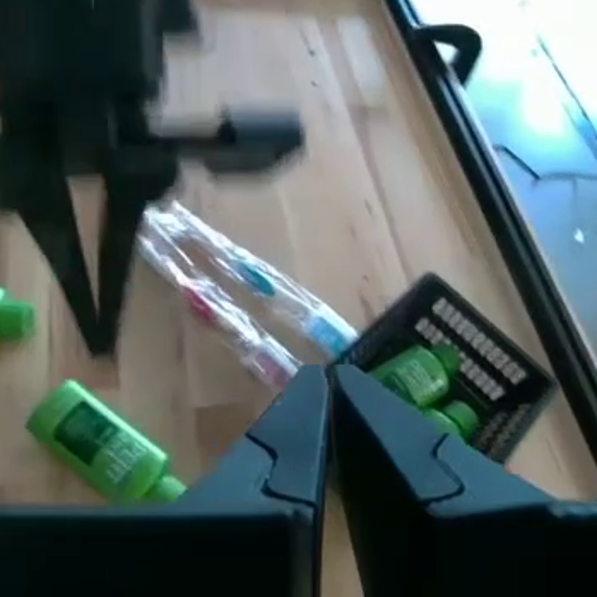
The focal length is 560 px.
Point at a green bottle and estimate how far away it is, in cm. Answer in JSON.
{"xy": [88, 435], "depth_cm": 30.9}
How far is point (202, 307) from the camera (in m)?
0.39
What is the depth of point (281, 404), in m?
0.08
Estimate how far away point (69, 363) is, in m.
0.35
